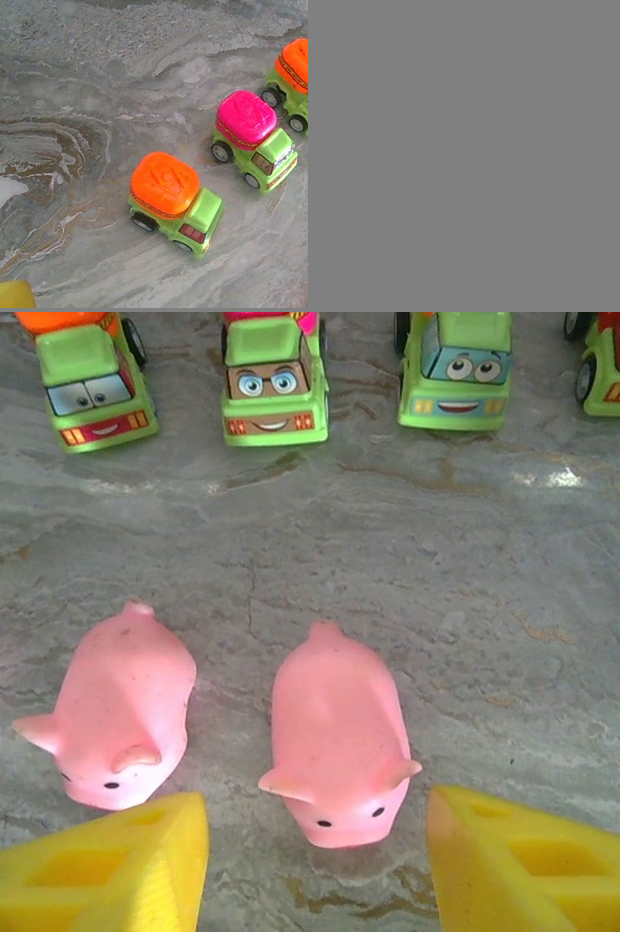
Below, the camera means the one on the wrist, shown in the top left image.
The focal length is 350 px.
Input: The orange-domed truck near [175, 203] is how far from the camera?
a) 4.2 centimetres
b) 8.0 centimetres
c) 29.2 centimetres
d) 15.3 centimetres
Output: d
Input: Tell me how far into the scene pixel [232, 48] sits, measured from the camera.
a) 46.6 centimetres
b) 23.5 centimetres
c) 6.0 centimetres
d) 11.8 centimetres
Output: b
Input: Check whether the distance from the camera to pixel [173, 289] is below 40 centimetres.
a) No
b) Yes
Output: b
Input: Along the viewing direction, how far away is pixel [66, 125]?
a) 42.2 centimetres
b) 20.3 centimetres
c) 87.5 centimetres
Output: b
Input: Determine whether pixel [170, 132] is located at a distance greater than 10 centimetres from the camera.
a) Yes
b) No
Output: a
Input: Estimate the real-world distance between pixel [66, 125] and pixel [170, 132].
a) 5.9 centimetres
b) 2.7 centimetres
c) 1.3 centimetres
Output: a
